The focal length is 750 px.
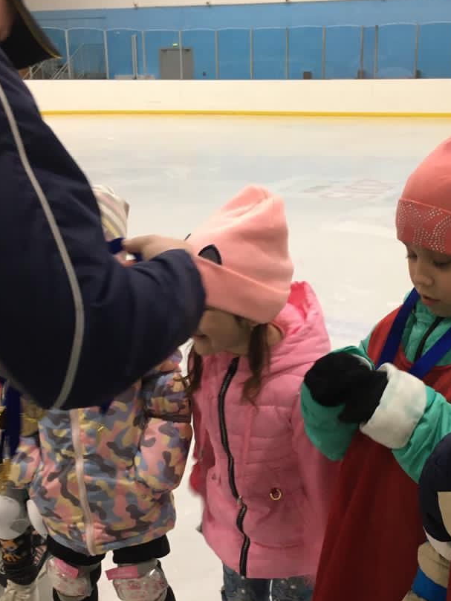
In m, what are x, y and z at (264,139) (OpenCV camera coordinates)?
(0.47, -1.88, 8.98)

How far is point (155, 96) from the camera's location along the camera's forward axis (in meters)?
12.0

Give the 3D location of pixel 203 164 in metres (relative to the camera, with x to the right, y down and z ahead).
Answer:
(-0.20, -1.26, 7.15)

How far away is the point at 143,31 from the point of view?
14.4 m

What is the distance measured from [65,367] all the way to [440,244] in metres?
0.58

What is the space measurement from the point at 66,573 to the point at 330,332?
5.80ft

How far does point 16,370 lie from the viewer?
579 millimetres

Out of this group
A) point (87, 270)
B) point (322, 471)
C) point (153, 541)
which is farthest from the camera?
point (153, 541)

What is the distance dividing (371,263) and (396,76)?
9.85 meters

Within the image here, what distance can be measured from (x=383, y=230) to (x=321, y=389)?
377 cm

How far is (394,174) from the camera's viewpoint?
20.9 ft

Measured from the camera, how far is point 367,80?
11084 mm

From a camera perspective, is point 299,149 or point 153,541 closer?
point 153,541

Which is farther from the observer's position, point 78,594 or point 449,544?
point 78,594

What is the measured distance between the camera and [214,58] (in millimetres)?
14285

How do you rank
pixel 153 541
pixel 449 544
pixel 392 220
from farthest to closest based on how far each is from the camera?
pixel 392 220, pixel 153 541, pixel 449 544

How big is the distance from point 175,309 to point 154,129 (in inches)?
395

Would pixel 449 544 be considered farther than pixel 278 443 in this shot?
No

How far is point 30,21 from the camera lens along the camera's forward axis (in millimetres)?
836

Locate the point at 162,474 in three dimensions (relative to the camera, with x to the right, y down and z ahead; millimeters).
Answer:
(-103, 282, 1208)

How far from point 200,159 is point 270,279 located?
21.5 ft

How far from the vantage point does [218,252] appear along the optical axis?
3.49 ft

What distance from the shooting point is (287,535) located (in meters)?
1.15
